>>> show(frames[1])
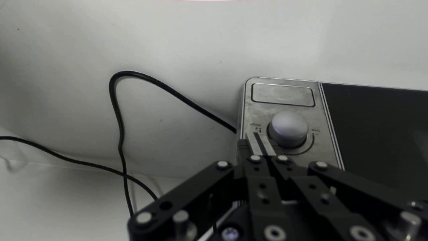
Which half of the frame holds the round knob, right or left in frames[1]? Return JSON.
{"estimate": "right"}

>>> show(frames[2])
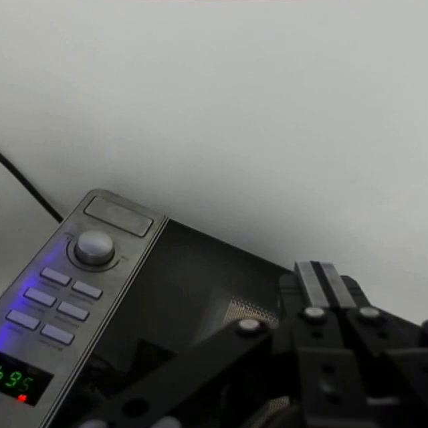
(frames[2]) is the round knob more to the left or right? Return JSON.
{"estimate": "left"}

